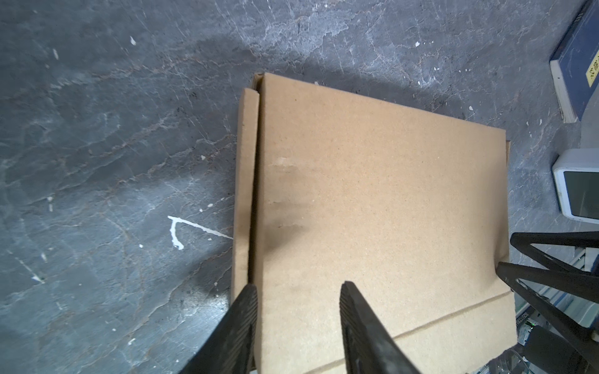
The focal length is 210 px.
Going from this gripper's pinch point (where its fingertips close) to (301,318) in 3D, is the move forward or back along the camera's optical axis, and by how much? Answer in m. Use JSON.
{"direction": "forward", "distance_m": 0.027}

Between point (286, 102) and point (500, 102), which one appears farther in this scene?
point (500, 102)

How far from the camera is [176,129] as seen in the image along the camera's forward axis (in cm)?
14.8

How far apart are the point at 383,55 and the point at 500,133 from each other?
14.7cm

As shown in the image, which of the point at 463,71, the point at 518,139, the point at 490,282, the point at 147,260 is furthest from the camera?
the point at 518,139

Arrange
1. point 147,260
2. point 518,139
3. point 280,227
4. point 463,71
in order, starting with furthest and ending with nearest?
point 518,139
point 463,71
point 147,260
point 280,227

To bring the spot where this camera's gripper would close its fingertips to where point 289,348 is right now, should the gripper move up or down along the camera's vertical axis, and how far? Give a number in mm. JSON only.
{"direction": "down", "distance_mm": 39}

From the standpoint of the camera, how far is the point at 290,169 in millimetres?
122

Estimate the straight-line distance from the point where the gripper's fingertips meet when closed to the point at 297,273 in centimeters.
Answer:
2.8

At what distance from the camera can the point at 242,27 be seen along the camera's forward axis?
0.160m

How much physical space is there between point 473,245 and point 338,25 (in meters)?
0.230

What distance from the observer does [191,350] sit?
0.544ft

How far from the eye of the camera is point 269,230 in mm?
116

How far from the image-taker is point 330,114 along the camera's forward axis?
0.438 feet

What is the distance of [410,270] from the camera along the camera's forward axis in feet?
0.534

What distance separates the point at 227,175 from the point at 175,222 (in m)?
0.049

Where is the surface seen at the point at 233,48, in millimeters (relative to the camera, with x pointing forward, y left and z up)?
(158, 49, 91)

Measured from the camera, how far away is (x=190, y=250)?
15.9cm

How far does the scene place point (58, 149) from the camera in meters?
0.125

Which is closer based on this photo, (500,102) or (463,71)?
(463,71)

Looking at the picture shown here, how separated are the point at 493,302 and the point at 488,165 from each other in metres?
0.130

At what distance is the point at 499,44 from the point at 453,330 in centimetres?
35.2

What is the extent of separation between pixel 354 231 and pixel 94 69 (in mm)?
189

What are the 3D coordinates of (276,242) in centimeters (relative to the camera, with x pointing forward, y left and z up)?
(11.7, 1.3, -3.4)

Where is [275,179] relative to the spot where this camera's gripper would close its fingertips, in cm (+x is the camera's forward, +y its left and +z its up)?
(2.4, 1.2, 5.0)

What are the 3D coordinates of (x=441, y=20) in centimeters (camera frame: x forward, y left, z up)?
(24.5, -16.7, 17.2)

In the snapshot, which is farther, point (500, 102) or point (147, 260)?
point (500, 102)
